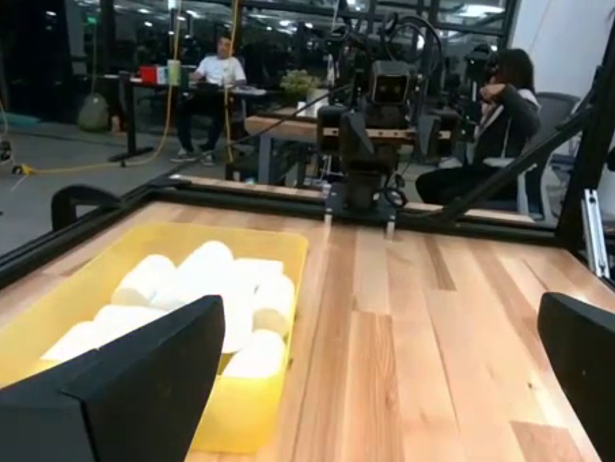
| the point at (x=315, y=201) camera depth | 33 inches |
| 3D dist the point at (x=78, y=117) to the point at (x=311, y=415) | 193 inches |
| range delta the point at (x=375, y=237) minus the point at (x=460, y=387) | 14 inches |
